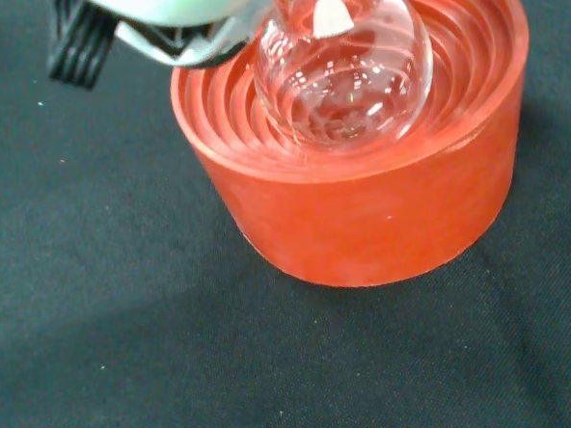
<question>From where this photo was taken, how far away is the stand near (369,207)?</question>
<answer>roughly 13.8 centimetres</answer>
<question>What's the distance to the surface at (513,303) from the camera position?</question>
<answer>roughly 15.6 centimetres</answer>
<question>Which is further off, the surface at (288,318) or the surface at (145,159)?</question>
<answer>the surface at (145,159)</answer>
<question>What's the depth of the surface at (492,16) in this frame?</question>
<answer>roughly 15.6 centimetres</answer>
